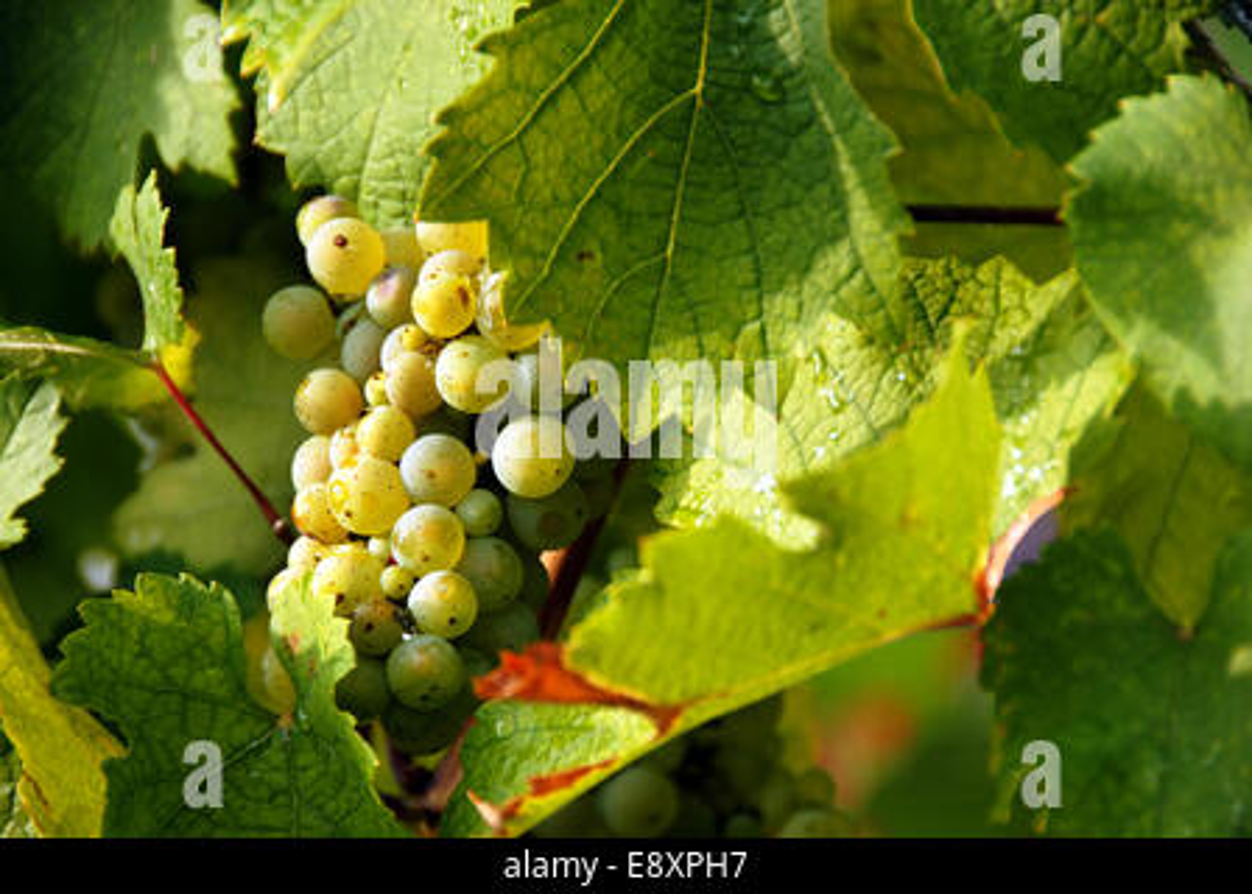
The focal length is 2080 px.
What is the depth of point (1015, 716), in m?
0.323
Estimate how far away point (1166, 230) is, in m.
0.332
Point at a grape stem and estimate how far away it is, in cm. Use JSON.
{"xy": [224, 456], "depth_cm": 41.4}
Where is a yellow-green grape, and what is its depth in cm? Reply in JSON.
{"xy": [532, 456], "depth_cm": 36.8}
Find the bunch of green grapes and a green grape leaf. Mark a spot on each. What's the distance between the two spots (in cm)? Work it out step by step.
Bunch of green grapes: at (420, 465), depth ≈ 37.5 cm
Green grape leaf: at (747, 610), depth ≈ 31.7 cm
Offset across the image ≈ 6.0 cm
Depth offset = 37.5 − 31.7 = 5.8 cm
Straight-line distance = √(offset across the image² + depth offset²) = √(6.0² + 5.8²) = 8.3 cm
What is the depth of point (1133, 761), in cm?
31.5
